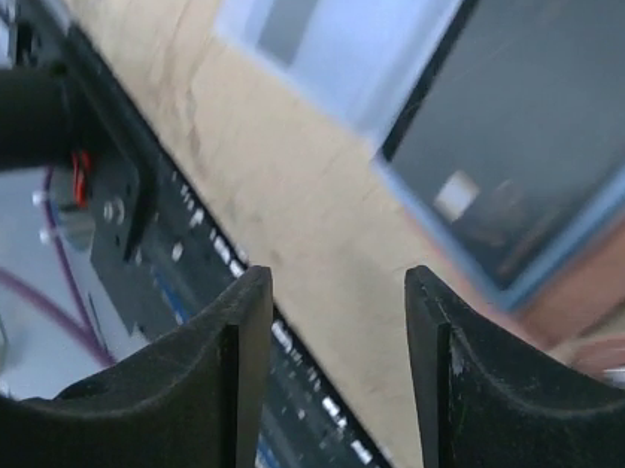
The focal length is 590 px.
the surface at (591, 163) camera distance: 5 inches
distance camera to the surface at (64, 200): 16 inches
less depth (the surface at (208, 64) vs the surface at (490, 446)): The surface at (490, 446)
